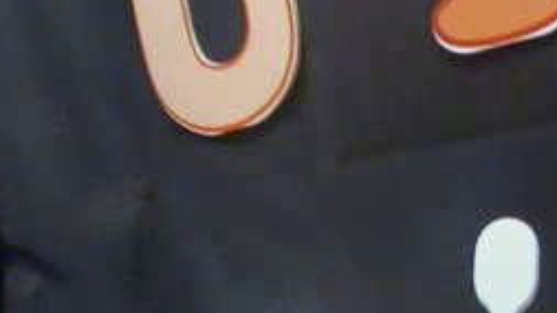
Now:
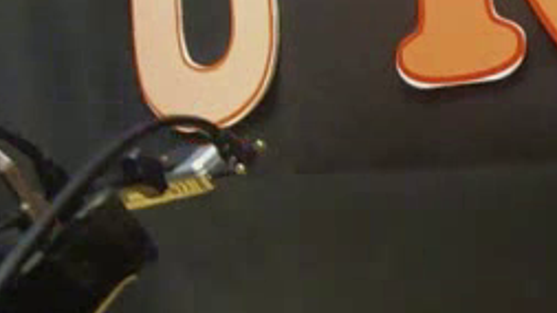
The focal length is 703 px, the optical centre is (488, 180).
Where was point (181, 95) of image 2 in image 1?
[201, 97]
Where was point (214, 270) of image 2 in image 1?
[263, 275]
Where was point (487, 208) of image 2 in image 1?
[554, 172]
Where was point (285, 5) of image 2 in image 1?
out of view
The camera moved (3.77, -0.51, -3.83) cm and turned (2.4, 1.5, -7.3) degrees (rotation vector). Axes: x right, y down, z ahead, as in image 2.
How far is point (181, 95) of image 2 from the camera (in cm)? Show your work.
Same point in image 1: (201, 97)
Lens distortion: too large to triangulate
Depth by eye ~ 75.6 cm
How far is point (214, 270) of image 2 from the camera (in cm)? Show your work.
Same point in image 1: (263, 275)
Lens distortion: too large to triangulate
Depth by eye ~ 74.9 cm
